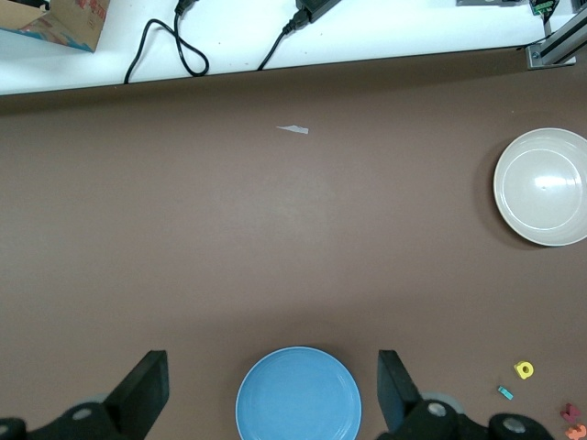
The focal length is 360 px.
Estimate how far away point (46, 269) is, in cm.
58.5
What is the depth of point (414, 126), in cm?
60.8
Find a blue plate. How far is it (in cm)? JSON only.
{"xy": [299, 394], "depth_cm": 57.3}
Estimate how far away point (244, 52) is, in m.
0.61
